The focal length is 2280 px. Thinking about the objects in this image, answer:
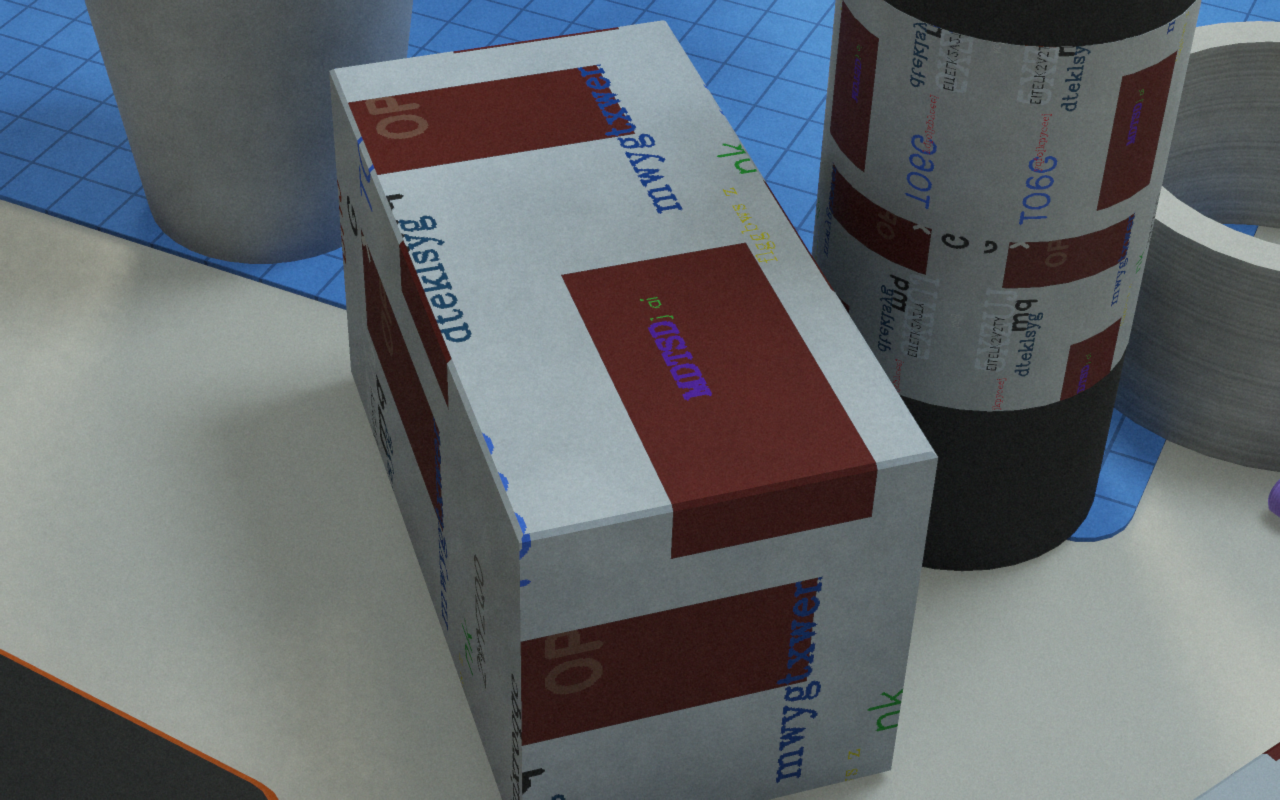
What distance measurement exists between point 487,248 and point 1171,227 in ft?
0.452

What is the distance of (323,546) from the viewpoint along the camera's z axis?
1.418 ft

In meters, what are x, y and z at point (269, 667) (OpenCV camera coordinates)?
(-0.066, 0.048, 0.408)

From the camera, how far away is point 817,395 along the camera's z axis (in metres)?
0.353

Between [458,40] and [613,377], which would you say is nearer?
[613,377]

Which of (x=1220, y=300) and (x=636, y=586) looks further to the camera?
(x=1220, y=300)

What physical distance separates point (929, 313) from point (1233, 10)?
237 mm

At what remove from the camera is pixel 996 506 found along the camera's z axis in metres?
0.420

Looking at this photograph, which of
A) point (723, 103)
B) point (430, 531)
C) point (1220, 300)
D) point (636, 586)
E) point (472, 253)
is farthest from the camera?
point (723, 103)

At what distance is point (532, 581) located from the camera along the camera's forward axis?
334 mm

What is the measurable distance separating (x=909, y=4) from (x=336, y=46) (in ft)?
0.473

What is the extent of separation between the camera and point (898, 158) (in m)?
0.378

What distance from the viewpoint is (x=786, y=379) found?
0.356 metres

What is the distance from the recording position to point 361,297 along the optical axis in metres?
0.435

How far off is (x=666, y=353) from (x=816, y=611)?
4.7 cm

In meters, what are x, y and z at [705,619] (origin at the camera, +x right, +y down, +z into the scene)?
(0.010, 0.034, 0.351)

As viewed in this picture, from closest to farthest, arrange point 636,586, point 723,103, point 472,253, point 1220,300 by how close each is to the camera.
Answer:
point 636,586, point 472,253, point 1220,300, point 723,103

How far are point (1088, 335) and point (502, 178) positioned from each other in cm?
10.6

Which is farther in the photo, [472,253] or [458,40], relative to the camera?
[458,40]

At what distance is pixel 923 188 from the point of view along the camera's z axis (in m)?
0.378

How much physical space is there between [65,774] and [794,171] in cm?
23.0

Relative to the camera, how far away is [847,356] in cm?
36.1

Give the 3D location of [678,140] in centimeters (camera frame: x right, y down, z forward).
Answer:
(0.7, -4.6, 40.5)
